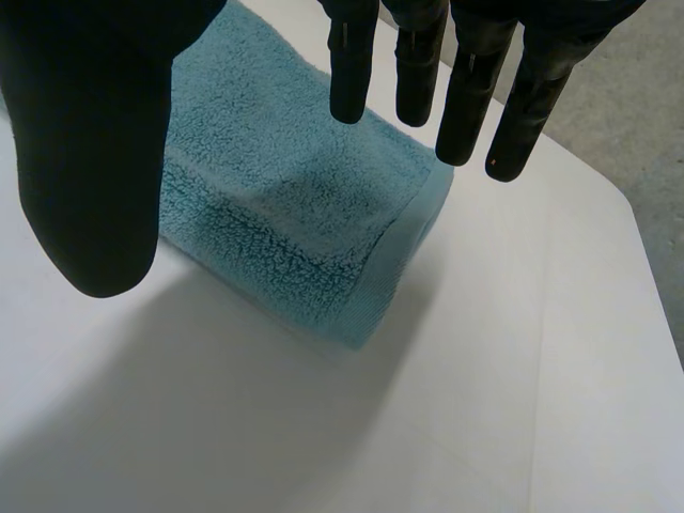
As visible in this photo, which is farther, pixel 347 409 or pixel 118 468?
pixel 347 409

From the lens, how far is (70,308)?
0.14 metres

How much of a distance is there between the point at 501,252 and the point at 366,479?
0.19 meters

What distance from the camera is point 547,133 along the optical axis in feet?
1.93

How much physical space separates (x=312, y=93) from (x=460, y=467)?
232mm

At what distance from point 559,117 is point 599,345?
1.347ft

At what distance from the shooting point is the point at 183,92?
0.712 ft

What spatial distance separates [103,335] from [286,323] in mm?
64

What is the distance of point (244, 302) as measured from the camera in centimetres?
16.4

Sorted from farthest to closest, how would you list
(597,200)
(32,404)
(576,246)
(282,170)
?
(597,200)
(576,246)
(282,170)
(32,404)

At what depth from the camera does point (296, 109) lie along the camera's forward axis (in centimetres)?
26.2

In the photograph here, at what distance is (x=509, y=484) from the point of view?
0.17m

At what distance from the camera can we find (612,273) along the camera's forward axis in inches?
14.09

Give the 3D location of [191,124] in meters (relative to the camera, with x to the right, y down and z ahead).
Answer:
(-0.071, -0.063, 0.204)

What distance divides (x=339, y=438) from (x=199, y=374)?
5.4cm

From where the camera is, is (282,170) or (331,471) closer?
(331,471)

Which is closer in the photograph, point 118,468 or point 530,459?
point 118,468

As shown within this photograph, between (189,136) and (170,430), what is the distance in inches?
5.20

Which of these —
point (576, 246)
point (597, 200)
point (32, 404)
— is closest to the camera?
point (32, 404)

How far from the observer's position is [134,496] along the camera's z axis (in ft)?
0.38

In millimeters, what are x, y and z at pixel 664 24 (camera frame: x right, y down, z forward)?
(377, -265, 484)

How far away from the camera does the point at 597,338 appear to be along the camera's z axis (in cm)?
27.7

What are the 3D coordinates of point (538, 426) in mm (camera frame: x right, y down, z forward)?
(95, 83, 199)
